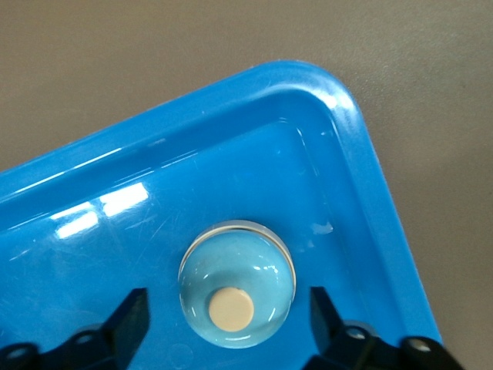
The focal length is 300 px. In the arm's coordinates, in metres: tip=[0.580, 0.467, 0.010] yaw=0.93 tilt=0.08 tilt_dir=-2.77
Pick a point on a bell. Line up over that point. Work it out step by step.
Bell: at (237, 297)
Where the gripper would land: (228, 294)
Gap right in the image ≈ 0.008 m
Gap up in the image ≈ 0.013 m
Image right, in the arm's axes = (cos(yaw), sin(yaw)) = (cos(0.93), sin(0.93)) = (0.598, 0.802)
Image up, in the arm's axes = (-sin(yaw), cos(yaw)) = (-0.802, 0.598)
Move = gap right × image right + gap up × image up = 0.008 × (0.598, 0.802) + 0.013 × (-0.802, 0.598) = (-0.006, 0.014) m
Target = tip + move = (0.580, 0.467) + (-0.006, 0.014) = (0.574, 0.481) m
Length of the move = √((-0.006)² + 0.014²) = 0.015 m
Lined up already (within 0.02 m)? 0.015 < 0.02, so yes
